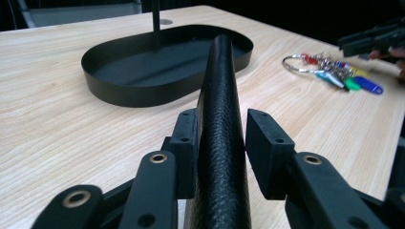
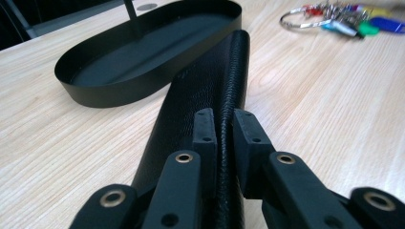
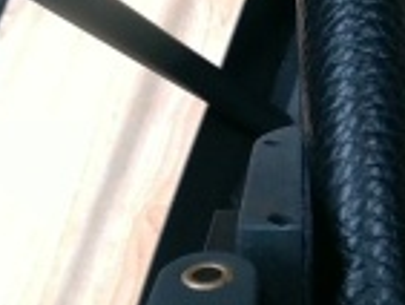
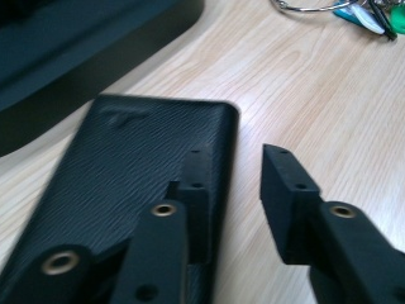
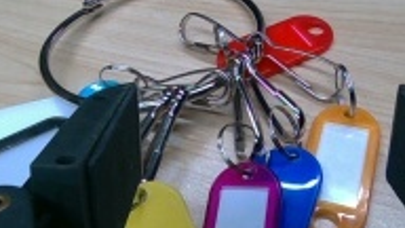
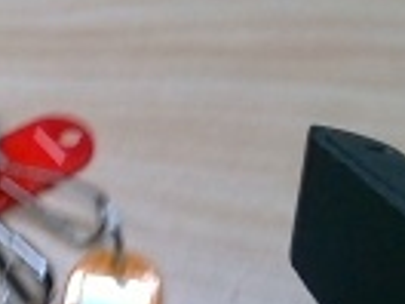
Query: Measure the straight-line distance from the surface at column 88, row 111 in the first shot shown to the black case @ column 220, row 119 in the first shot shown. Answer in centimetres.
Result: Approx. 19.3 cm.
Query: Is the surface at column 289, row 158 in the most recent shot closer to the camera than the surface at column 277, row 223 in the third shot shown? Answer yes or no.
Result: No.
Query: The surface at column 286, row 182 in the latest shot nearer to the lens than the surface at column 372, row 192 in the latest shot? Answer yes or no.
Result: No.
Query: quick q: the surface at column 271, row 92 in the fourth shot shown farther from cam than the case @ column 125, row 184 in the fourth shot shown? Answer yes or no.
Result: Yes.
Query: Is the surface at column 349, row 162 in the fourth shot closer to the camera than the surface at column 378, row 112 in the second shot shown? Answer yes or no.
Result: Yes.
